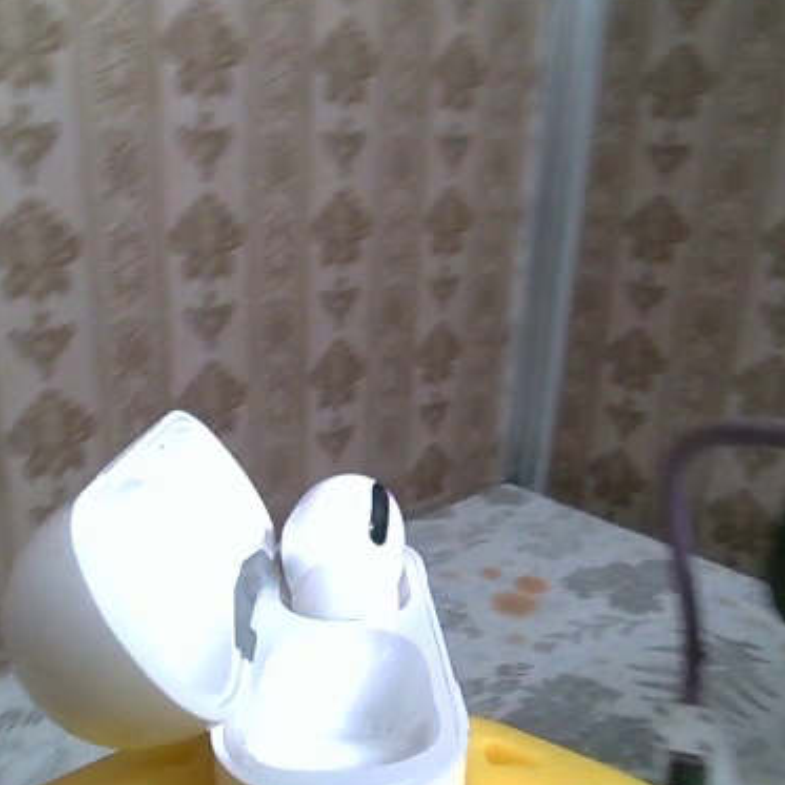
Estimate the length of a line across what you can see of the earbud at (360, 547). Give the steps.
True span ≈ 1.4 cm
Endpoints: (280, 547), (407, 547)
Span in the image = 407 - 280 = 127 px
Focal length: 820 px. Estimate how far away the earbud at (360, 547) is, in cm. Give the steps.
Distance = focal length × true span / span in the image = 820 × 1.4 / 127 = 9.0 cm
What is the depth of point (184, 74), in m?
0.598
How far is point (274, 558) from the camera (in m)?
0.097
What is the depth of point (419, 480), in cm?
91.1
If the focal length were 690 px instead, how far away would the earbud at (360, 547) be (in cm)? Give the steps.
Distance = focal length × true span / span in the image = 690 × 1.4 / 127 = 7.6 cm
